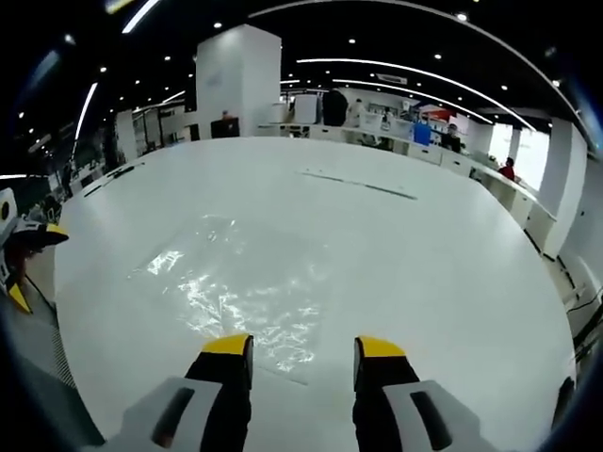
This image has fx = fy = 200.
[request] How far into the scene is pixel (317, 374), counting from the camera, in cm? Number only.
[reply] 12.4
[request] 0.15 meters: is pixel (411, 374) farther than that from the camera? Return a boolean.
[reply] false
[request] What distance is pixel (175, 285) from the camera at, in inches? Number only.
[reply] 7.3
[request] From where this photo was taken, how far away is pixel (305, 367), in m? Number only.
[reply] 0.128
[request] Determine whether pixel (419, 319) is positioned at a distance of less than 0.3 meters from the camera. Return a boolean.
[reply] true
